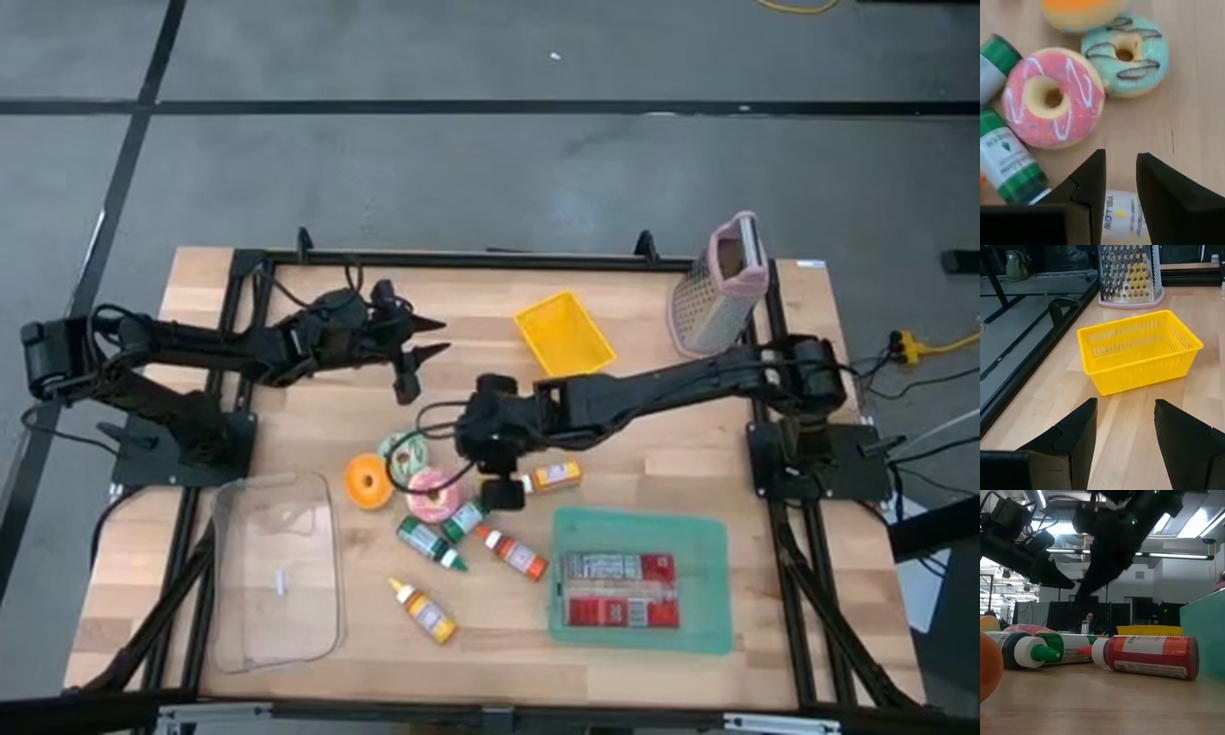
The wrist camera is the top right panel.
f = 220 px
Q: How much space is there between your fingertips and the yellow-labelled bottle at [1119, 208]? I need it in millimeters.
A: 65 millimeters.
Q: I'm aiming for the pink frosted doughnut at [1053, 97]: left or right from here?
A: Left.
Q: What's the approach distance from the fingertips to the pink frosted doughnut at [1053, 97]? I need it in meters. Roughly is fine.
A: 0.08 meters.
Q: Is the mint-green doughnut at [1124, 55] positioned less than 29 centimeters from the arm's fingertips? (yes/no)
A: Yes.
